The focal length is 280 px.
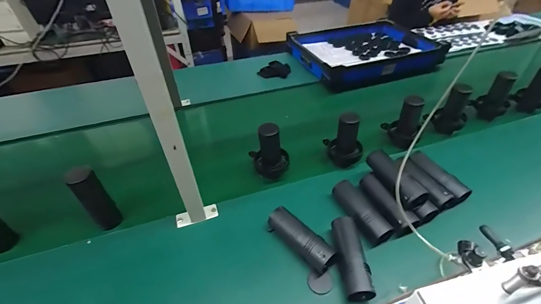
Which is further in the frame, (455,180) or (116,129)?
(116,129)

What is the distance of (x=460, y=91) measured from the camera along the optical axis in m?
0.863

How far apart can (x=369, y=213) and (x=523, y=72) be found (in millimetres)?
1882

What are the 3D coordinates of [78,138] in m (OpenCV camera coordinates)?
(-0.723, -0.052, 1.045)

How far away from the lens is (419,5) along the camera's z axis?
166.3 centimetres

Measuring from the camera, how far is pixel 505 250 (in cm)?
51.8

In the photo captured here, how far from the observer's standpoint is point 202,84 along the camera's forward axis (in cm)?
136.4

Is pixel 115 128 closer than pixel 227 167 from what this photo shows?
No

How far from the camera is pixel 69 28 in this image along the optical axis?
5.750ft

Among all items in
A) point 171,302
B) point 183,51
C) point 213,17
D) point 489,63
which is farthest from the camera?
point 213,17

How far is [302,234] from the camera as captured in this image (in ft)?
1.967

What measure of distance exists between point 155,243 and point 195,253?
3.72 inches

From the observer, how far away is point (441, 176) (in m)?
0.702

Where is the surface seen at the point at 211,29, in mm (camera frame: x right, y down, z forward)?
(-542, -1119, 2534)

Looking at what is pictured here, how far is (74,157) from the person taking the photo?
1.062 metres

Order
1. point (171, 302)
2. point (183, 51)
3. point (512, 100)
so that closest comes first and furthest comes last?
1. point (171, 302)
2. point (512, 100)
3. point (183, 51)

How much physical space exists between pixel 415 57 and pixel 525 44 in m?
0.924

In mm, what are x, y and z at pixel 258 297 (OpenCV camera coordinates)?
(-27, 328, 626)

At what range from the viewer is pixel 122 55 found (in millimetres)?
1734

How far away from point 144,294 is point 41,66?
2.153 meters

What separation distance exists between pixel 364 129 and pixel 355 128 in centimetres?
27.3

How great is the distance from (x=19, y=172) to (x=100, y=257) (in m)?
0.728

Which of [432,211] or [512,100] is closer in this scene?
[432,211]
